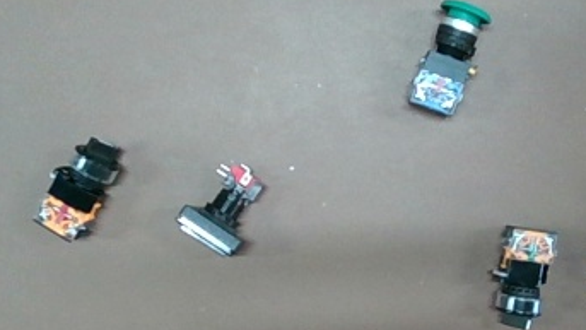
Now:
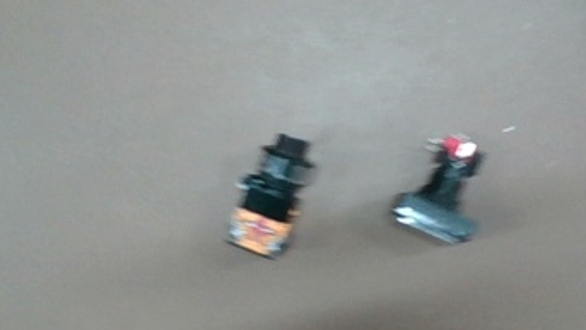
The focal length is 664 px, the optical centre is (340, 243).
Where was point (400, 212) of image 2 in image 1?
[181, 221]
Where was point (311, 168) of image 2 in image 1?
[119, 171]
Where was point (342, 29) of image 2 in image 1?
[165, 60]
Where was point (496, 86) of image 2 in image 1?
[286, 131]
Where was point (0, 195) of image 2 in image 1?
out of view
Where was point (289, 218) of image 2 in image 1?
[92, 209]
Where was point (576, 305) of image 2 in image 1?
[329, 326]
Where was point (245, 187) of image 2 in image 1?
[53, 176]
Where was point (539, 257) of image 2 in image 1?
[302, 280]
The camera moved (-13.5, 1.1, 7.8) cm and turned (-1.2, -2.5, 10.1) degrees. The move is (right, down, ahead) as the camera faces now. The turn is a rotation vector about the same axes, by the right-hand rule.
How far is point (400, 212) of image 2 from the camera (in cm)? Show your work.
Match in image 1: (181, 221)
Lens distortion: small
Corrected for the turn = (181, 221) rotated by (1.2, 2.5, -10.1) degrees = (209, 233)
Parallax in x = 209 - 400 = -191 px
Pixels from centre = 209 - 340 = -131 px
Depth = (focal length * move right - pixels from centre * move ahead) / parallax = (664 * (-13.5) - (-131) * 7.8) / (-191) = (-8964 - (-1021.8)) / (-191) = -7942.2 / (-191) = 41.6 cm
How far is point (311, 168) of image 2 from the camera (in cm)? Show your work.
Match in image 1: (119, 171)
Lens distortion: small
Corrected for the turn = (119, 171) rotated by (1.2, 2.5, -10.1) degrees = (140, 195)
Parallax in x = 140 - 311 = -171 px
Pixels from centre = 140 - 340 = -200 px
Depth = (focal length * move right - pixels from centre * move ahead) / parallax = (664 * (-13.5) - (-200) * 7.8) / (-171) = (-8964 - (-1560)) / (-171) = -7404 / (-171) = 43.3 cm
